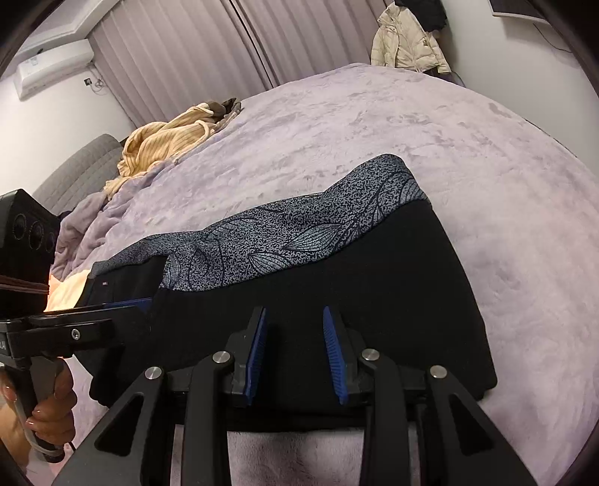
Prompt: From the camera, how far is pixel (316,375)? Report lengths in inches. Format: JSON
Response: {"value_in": 4.0}

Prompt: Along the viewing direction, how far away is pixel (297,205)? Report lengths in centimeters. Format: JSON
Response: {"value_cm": 17.9}

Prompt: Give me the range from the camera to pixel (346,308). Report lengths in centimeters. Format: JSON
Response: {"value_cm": 11.7}

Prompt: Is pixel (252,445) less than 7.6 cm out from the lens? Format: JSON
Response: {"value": false}

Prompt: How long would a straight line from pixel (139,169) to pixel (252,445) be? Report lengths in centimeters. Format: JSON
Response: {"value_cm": 112.9}

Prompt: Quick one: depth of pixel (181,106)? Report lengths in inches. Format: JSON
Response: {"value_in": 60.1}

